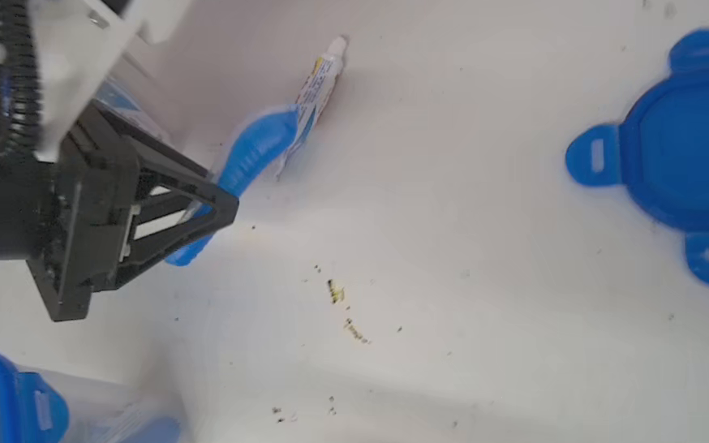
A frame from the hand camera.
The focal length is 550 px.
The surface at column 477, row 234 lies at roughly 32.6 cm from the camera.
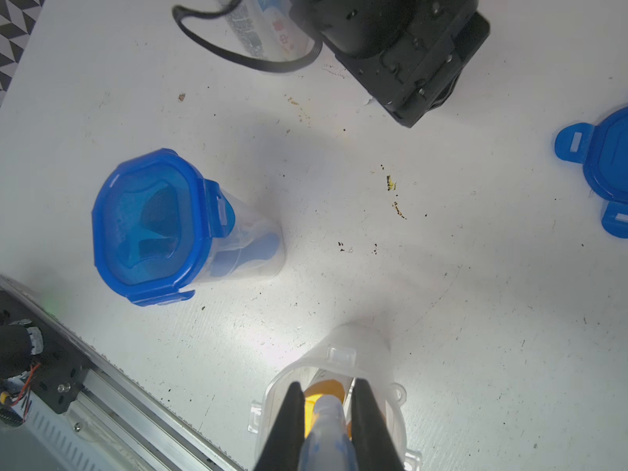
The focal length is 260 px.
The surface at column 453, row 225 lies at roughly 25.5 cm from the camera.
